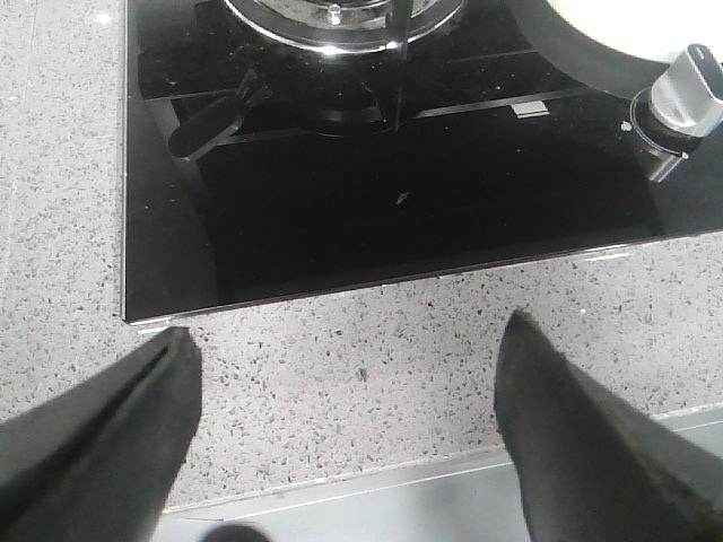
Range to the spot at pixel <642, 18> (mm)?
339 mm
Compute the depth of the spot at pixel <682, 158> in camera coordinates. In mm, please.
312 mm
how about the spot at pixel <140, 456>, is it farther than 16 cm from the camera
No
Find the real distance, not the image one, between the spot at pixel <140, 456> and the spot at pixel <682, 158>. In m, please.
0.321 m
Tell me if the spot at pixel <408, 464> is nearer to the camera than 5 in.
No
